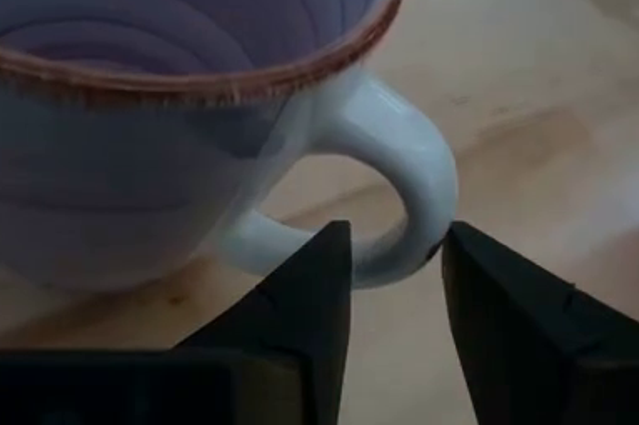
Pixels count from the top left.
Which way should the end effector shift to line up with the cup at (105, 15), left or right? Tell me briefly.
For the cup at (105, 15), it's left.
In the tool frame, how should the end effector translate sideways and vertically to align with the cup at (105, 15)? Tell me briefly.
Shift 70 mm to the left and 43 mm up.
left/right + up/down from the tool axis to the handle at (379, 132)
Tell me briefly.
You'd go 6 mm to the left and 28 mm up.
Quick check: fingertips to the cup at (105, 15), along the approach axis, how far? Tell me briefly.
The cup at (105, 15): 37 mm.
